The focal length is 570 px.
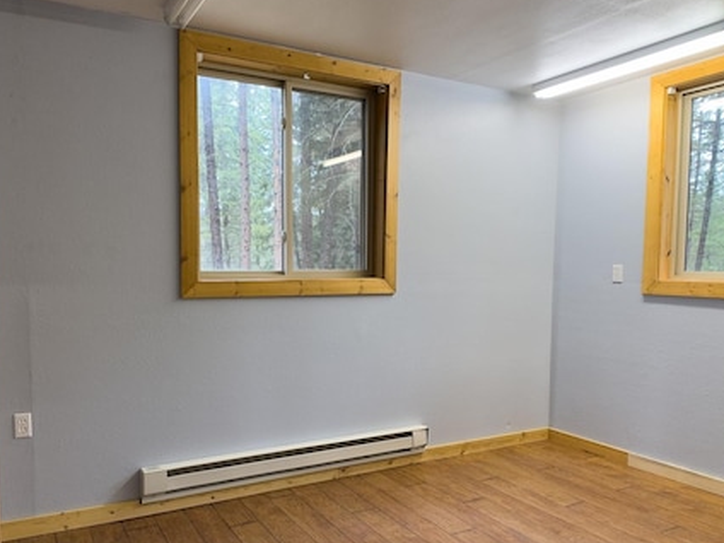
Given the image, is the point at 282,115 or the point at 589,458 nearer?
the point at 282,115

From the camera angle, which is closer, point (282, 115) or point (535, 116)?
point (282, 115)

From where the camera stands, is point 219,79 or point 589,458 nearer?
point 219,79

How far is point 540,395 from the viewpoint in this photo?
13.4ft

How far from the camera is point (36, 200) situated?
236 cm

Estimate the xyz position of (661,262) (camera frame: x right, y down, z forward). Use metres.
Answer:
(1.74, -0.05, 3.51)

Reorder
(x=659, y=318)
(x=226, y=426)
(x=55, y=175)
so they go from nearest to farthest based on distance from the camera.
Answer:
(x=55, y=175)
(x=226, y=426)
(x=659, y=318)

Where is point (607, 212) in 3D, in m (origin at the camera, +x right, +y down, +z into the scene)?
(1.55, -0.37, 3.79)

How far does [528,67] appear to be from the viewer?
11.0 feet

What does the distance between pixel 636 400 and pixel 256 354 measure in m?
2.36

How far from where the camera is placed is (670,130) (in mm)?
3497

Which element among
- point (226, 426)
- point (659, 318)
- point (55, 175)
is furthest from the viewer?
point (659, 318)

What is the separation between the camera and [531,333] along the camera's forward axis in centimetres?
402

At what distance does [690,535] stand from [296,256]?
2.33 metres

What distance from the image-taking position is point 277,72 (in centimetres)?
306

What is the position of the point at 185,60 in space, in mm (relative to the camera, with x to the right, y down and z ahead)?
(-841, -992, 2670)

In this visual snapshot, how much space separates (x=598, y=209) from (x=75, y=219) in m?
3.13

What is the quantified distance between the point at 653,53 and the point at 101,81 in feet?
8.81

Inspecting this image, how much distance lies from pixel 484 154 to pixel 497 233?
514 millimetres

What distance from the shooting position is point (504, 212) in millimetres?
3858

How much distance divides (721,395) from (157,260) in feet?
10.00

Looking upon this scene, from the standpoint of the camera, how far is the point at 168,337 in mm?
2676

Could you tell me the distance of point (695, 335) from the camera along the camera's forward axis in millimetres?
3338
